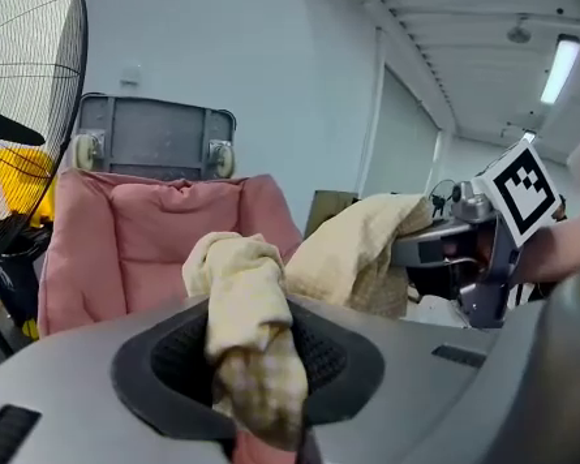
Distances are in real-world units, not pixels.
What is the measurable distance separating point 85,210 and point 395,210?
1.760 ft

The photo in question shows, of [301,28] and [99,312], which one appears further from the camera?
[301,28]

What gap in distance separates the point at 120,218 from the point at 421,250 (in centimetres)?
55.3

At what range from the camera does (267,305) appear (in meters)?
0.087

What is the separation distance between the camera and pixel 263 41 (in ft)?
2.778

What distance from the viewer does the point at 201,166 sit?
2.479 ft

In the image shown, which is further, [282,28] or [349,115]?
[349,115]

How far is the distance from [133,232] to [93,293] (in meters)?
0.173

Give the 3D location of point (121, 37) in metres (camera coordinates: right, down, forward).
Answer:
(-0.710, -0.869, 0.407)

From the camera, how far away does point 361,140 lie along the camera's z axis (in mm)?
1826

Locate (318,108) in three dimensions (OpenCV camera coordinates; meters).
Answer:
(0.251, -0.905, 1.325)

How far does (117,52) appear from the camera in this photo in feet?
1.430

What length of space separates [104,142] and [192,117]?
1.234 ft

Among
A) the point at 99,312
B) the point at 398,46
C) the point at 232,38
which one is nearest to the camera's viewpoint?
the point at 99,312

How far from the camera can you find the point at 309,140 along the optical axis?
138.8 centimetres

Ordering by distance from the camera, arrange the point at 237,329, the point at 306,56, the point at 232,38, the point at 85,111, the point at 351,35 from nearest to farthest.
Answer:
the point at 237,329, the point at 85,111, the point at 232,38, the point at 306,56, the point at 351,35

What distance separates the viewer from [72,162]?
0.337m

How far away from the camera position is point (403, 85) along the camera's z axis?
7.529 feet

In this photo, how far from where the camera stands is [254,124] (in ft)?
3.472

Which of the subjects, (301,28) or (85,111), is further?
(301,28)

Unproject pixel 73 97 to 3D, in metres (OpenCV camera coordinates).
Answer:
(-0.359, -0.221, 0.157)

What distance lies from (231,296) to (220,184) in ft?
1.774

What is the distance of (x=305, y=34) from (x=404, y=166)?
2745 mm
